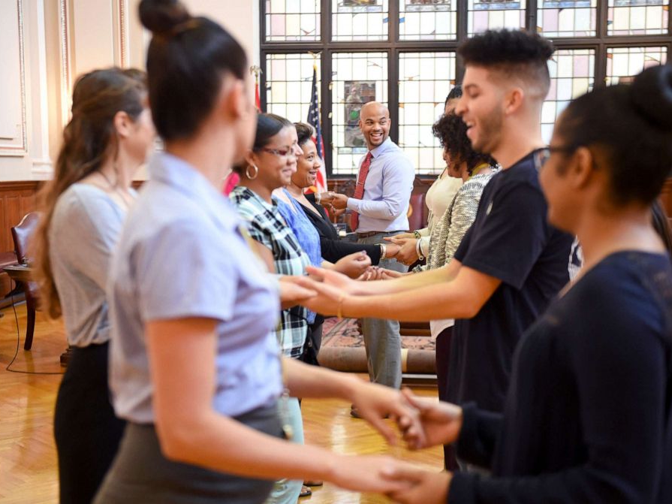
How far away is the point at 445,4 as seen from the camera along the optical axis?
34.2 ft

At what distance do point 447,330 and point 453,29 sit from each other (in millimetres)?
7991

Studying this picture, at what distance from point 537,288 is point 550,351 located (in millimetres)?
809

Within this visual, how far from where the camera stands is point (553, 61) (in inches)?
418

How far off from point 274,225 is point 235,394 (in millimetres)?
1558

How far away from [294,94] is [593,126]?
966 centimetres

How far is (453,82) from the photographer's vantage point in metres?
10.5

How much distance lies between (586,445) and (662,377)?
0.54 feet

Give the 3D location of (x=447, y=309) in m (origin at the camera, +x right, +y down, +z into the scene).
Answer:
(0.28, 0.15, 1.97)

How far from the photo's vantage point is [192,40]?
44.1 inches

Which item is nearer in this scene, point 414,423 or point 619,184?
point 619,184

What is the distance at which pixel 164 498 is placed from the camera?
45.3 inches

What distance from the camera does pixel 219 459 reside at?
1055 millimetres

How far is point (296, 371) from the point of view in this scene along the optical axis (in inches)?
58.8

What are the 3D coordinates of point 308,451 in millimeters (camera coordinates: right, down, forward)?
(-39, 279, 1101)

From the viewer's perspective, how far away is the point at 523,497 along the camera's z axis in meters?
1.18

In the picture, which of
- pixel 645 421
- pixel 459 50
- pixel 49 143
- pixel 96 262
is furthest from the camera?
pixel 49 143

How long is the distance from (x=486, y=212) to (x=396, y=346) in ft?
8.84

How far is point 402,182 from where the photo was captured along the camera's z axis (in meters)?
5.45

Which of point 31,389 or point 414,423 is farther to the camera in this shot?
point 31,389

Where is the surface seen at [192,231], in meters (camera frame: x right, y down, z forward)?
(-0.19, -0.03, 1.03)

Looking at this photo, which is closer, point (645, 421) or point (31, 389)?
point (645, 421)

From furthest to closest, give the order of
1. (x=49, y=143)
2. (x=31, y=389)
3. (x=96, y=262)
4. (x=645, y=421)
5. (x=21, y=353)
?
(x=49, y=143)
(x=21, y=353)
(x=31, y=389)
(x=96, y=262)
(x=645, y=421)
